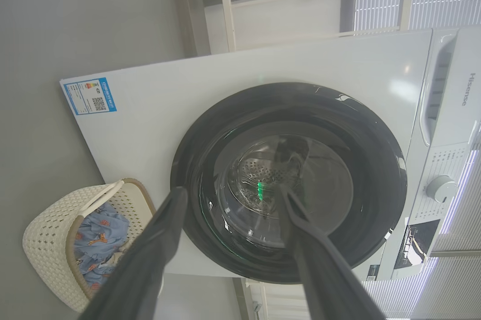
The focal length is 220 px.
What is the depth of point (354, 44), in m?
0.333
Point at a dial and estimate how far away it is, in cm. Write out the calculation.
Position in the image: (441, 188)
Edge pixels: (432, 198), (452, 178)
Size in pixels = √((452 − 432)² + (198 − 178)²) = 28 px
Actual size ≈ 5.1 cm
Distance = focal length × actual size / size in pixels = 220 × 5.1 / 28 = 40.1 cm
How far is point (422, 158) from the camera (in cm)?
40.4
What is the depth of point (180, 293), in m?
0.940
